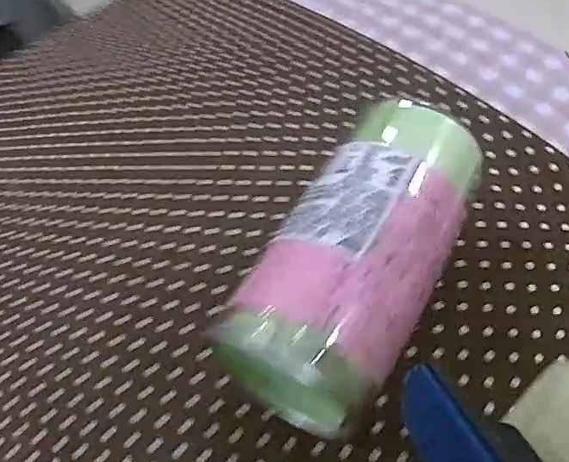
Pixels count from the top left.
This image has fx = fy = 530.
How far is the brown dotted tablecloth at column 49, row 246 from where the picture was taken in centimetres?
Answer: 29.8 cm
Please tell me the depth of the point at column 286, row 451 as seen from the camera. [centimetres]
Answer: 20.7 cm
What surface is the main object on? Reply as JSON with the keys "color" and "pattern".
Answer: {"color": "dark brown", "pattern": "small light dots"}
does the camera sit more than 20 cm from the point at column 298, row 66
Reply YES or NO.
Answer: YES
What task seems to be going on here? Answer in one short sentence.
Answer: A gripper or robot arm seems to be reaching for or handling an item on a cloth, though the exact task isn't clear.
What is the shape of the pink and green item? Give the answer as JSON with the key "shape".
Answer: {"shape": "cylinder"}
